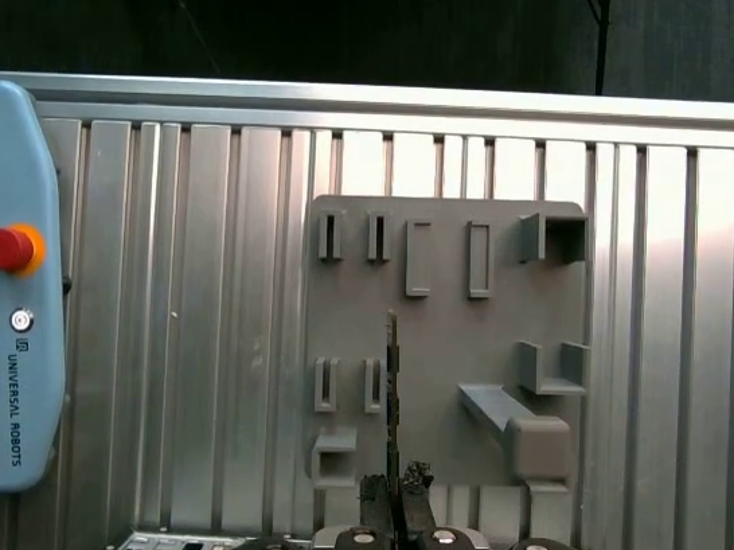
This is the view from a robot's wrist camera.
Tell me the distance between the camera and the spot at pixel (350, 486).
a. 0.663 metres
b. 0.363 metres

b

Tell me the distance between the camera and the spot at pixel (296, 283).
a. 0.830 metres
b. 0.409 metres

b

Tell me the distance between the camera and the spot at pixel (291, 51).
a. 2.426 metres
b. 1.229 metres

b

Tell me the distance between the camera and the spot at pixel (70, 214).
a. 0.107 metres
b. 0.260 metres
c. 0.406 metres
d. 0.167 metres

c

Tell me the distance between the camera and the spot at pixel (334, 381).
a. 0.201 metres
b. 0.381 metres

b

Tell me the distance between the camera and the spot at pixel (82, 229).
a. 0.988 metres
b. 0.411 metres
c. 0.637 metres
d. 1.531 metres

b

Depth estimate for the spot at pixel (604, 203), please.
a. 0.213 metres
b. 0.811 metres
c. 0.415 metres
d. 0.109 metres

c

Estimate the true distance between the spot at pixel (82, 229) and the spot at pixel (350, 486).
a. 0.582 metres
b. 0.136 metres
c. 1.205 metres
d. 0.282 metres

d

